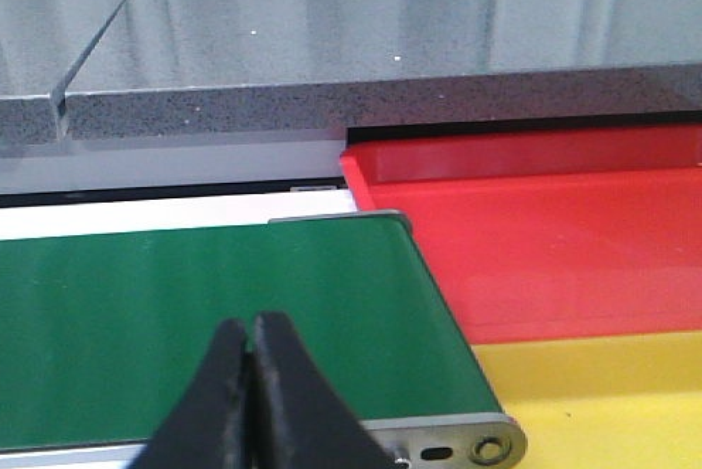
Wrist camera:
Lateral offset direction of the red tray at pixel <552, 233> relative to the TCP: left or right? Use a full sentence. Aligning the TCP with the red tray at pixel <552, 233> requires a shift to the right.
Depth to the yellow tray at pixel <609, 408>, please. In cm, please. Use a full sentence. From the lens, the yellow tray at pixel <609, 408> is about 33 cm away.
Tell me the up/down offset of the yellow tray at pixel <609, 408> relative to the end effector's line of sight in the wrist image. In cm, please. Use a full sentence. Looking through the wrist camera, the vertical separation between the gripper's forward line and the yellow tray at pixel <609, 408> is 14 cm down.
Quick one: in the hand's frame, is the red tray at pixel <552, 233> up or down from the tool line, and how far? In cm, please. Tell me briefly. It's 13 cm down.
